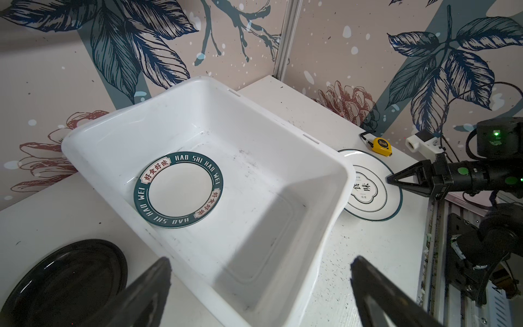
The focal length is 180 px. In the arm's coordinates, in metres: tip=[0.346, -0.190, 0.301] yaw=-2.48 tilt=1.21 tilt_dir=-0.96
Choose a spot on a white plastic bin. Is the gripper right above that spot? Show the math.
White plastic bin: pixel (261, 158)
Spot straight below the gripper: (236, 316)
Gap right in the picture ~ 0.041 m
Gap up in the picture ~ 0.300 m
Picture right, in the arm's axes = (cos(yaw), sin(yaw)) = (cos(-2.48), sin(-2.48)) = (-0.789, -0.614)
Picture up, in the arm's axes = (-sin(yaw), cos(yaw)) = (0.614, -0.789)
Move = gap right * picture right + gap up * picture up = 0.041 * (-0.789, -0.614) + 0.300 * (0.614, -0.789) = (0.152, -0.262) m
Goal = tip + move = (0.346, -0.190) + (0.152, -0.262) = (0.498, -0.452) m
Distance to move = sqrt(0.152**2 + (-0.262)**2) = 0.303 m
Lined up (within 0.02 m)? 0.303 >= 0.02, so no
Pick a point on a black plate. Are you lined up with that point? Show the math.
Black plate: pixel (65, 280)
Spot straight below the gripper: (236, 316)
Gap right in the picture ~ -0.276 m
Gap up in the picture ~ 0.041 m
Picture right, in the arm's axes = (cos(yaw), sin(yaw)) = (cos(-2.48), sin(-2.48)) = (-0.789, -0.614)
Picture up, in the arm's axes = (-sin(yaw), cos(yaw)) = (0.614, -0.789)
Move = gap right * picture right + gap up * picture up = -0.276 * (-0.789, -0.614) + 0.041 * (0.614, -0.789) = (0.243, 0.137) m
Goal = tip + move = (0.346, -0.190) + (0.243, 0.137) = (0.589, -0.053) m
Distance to move = sqrt(0.243**2 + 0.137**2) = 0.279 m
Lined up (within 0.02 m)? 0.279 >= 0.02, so no
